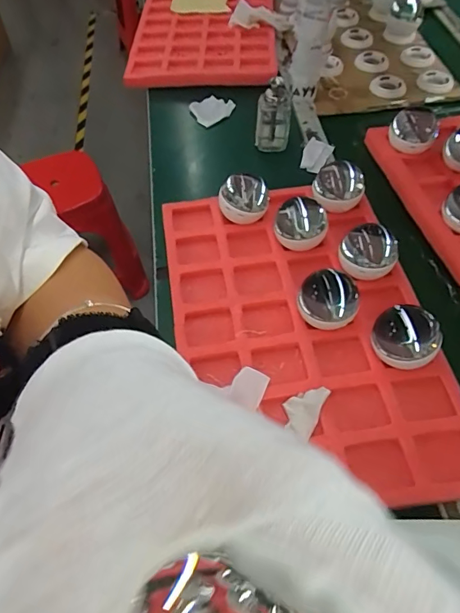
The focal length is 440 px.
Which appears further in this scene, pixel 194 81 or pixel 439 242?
pixel 194 81

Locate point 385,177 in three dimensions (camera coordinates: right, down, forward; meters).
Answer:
(0.272, -0.228, 0.796)

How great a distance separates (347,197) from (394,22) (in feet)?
2.378

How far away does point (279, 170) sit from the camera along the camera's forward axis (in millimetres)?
864

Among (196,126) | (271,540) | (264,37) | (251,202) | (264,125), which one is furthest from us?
(264,37)

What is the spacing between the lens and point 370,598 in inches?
2.93

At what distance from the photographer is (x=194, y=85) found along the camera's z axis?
0.961 m

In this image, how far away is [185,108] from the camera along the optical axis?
36.56 inches

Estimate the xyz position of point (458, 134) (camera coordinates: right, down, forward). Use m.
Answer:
(0.366, -0.277, 0.733)

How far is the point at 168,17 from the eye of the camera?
113.5cm

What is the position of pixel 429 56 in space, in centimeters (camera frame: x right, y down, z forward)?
(45.9, -57.5, 105.1)

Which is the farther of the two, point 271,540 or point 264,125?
point 264,125

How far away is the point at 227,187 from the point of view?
0.665 meters

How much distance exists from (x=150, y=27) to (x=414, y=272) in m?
0.867

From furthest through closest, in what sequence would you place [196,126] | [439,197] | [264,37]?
[264,37]
[196,126]
[439,197]

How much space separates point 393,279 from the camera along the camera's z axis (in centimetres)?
65.7

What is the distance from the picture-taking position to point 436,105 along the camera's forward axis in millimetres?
960

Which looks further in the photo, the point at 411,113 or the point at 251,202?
the point at 411,113

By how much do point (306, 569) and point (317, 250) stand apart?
0.619m

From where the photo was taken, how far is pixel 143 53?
1.004 meters

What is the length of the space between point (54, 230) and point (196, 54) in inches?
36.04

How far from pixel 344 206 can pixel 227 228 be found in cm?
18.1

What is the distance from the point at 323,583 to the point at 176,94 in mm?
1001
